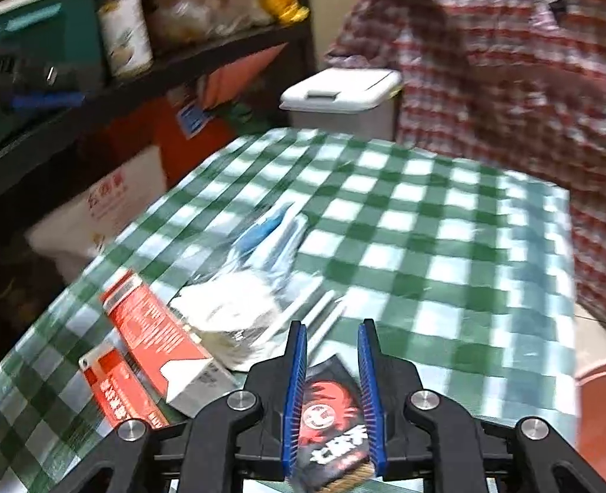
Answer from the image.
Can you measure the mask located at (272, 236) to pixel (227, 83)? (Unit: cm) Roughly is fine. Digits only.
46
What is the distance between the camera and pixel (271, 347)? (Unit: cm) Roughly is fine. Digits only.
25
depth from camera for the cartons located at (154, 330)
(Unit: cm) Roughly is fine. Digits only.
22
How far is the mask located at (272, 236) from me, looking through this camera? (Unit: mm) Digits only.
299
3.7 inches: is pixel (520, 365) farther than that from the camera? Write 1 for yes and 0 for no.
1
